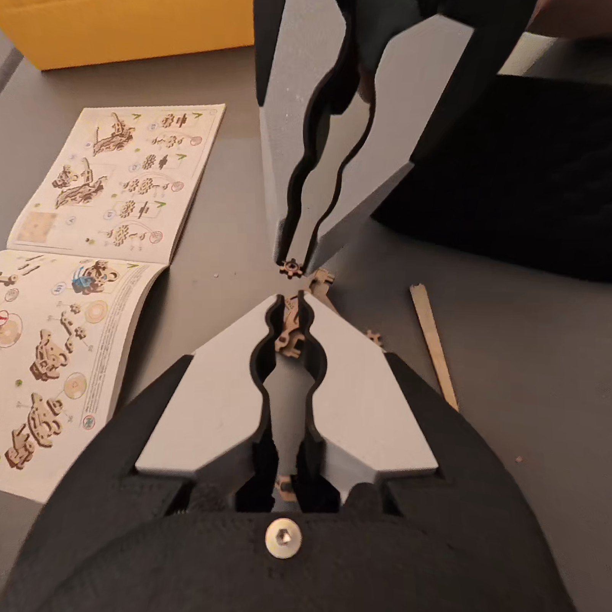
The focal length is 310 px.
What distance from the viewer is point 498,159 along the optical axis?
0.189 m

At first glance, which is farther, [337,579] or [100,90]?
[100,90]

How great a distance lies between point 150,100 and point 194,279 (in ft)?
0.638

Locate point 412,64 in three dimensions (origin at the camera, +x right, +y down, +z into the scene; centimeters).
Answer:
(3.7, -8.3, 11.4)

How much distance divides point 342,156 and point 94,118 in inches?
9.17

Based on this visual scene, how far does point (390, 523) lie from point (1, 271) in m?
0.283

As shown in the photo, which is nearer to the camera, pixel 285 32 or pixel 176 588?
pixel 176 588

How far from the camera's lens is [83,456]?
2.48 inches

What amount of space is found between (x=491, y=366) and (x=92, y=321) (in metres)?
0.227

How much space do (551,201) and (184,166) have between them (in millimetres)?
242

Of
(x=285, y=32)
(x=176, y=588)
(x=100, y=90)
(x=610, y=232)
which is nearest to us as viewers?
(x=176, y=588)

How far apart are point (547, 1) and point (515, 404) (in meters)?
0.241

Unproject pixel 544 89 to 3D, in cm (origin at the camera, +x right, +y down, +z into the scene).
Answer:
(14.6, -13.2, 20.4)

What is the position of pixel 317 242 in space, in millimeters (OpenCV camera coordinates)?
(5, -28, 139)

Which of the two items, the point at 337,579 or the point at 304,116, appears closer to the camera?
the point at 337,579

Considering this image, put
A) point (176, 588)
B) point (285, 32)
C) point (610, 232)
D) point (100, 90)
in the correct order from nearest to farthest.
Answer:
point (176, 588) < point (285, 32) < point (610, 232) < point (100, 90)

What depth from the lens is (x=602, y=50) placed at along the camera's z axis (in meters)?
0.238

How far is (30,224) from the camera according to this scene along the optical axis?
0.776 ft

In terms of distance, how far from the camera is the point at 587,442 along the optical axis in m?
0.144

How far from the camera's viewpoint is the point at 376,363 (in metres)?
0.092

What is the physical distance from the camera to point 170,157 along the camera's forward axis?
25.0 cm

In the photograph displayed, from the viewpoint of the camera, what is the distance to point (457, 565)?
0.150ft

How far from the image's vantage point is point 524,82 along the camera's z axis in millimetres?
208
